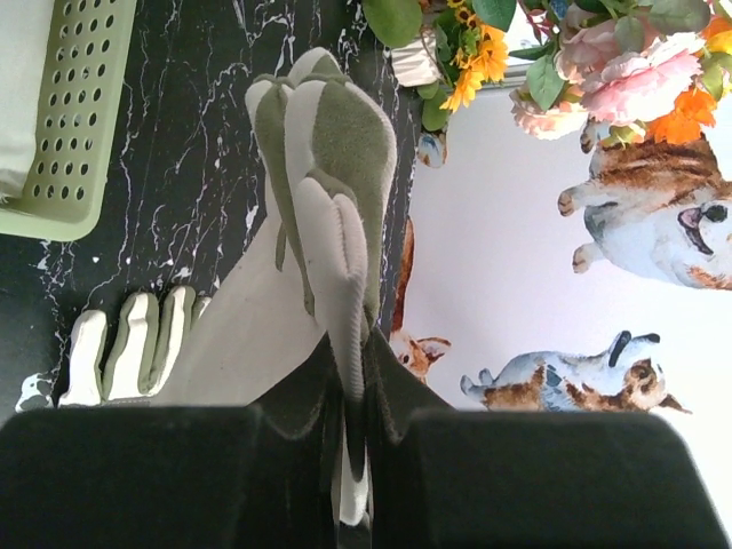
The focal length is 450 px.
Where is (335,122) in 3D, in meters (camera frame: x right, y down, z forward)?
(-0.007, -0.050, 0.145)

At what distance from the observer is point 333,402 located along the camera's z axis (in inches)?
3.58

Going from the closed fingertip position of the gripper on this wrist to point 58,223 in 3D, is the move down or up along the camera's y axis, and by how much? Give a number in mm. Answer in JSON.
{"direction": "up", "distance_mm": 48}

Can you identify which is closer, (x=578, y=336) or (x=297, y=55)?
(x=297, y=55)

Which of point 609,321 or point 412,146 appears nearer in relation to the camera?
point 609,321

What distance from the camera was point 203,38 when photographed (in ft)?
1.311

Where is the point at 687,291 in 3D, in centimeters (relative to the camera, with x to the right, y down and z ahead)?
(48.9, 1.8, 65.5)

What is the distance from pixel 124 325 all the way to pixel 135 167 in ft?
0.419

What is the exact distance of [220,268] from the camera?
0.449 metres

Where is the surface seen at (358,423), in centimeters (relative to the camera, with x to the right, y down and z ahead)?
(0.0, 3.5, 10.7)

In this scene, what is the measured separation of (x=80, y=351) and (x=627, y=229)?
2.447 feet

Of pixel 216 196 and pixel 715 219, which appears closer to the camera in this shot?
pixel 216 196

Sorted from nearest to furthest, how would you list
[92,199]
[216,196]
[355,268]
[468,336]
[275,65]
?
[355,268] < [92,199] < [216,196] < [275,65] < [468,336]

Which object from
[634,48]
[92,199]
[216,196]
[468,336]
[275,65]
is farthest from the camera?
[468,336]

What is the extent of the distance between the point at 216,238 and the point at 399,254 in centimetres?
41.7

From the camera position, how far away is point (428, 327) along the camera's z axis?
2.788ft

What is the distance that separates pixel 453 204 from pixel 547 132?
417 mm

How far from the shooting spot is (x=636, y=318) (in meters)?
0.684

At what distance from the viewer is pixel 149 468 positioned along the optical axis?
32mm

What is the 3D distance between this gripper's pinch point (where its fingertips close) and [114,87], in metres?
0.219

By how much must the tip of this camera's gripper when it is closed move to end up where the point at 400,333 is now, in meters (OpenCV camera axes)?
(0.086, 0.088, 0.726)

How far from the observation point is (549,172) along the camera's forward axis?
77.2 centimetres

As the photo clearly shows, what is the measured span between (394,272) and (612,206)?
1.215 feet

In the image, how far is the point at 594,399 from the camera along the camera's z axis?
2.294 feet

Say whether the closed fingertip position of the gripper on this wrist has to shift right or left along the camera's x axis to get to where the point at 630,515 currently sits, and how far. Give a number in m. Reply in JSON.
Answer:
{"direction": "right", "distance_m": 0.019}

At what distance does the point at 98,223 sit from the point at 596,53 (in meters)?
0.410

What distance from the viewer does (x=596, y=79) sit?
0.334 meters
